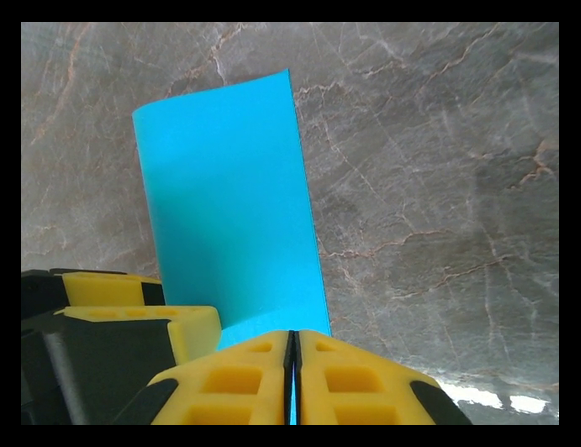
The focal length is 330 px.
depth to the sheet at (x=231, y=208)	154 mm.
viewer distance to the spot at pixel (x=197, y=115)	155 mm.
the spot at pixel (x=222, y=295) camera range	158 mm.
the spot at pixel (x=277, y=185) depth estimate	147 mm.
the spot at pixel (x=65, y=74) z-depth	254 mm.
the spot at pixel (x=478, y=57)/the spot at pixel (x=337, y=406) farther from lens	The spot at pixel (x=478, y=57).
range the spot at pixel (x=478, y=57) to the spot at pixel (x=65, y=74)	288 mm.
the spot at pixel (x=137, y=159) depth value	210 mm.
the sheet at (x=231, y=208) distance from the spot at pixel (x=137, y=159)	96 mm.
